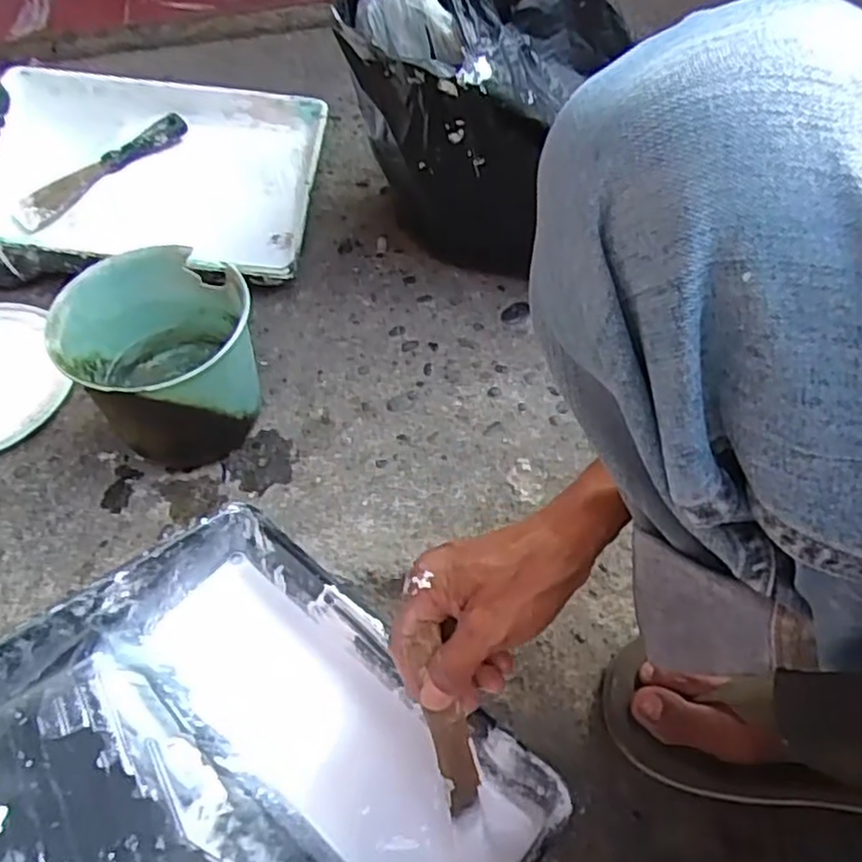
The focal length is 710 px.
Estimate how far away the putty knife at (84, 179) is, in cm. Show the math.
Edges: (16, 224), (182, 118)
Real span across the view ≈ 21.6 cm
Span in pixels = √((182 - 16)² + (224 - 118)²) = 197 px
Distance = focal length · real span / span in pixels = 710 · 21.6 / 197 = 77.8 cm
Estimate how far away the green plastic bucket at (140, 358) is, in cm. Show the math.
Edges: (167, 245), (167, 468)
Real span across the view ≈ 17.4 cm
Span in pixels = 468 - 245 = 223 px
Distance = focal length · real span / span in pixels = 710 · 17.4 / 223 = 55.4 cm
